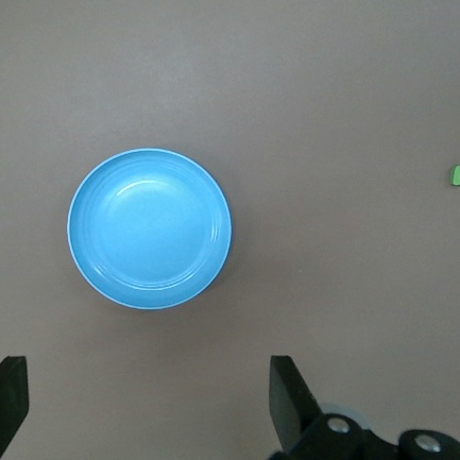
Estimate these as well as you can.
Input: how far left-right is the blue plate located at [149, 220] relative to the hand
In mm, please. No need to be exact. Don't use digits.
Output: left: twenty-three millimetres
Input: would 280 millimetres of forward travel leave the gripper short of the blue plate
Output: yes
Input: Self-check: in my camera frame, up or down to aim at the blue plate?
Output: up
